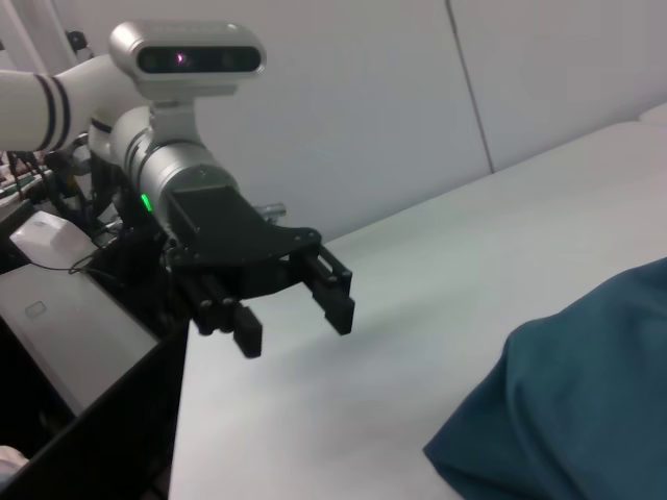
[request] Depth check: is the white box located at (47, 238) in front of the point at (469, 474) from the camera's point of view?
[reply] no
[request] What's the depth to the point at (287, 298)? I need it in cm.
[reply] ~68.0 cm
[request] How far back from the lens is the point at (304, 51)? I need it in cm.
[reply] ~73.7 cm
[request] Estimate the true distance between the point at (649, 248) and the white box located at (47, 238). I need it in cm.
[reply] ~151.2 cm
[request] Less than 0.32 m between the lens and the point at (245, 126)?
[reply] no
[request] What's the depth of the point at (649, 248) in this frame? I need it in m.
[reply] ~0.494 m
